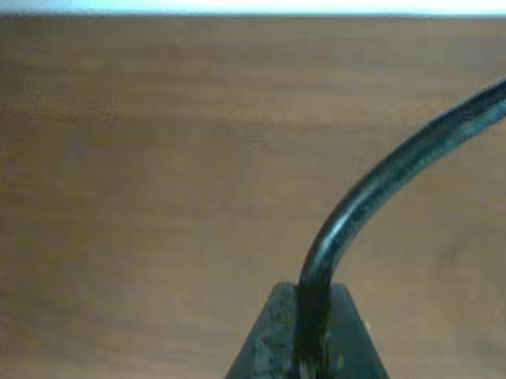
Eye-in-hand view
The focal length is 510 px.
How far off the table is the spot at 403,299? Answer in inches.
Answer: 0.0 in
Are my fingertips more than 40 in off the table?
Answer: no
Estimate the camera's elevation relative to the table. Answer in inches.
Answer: 21.2 in
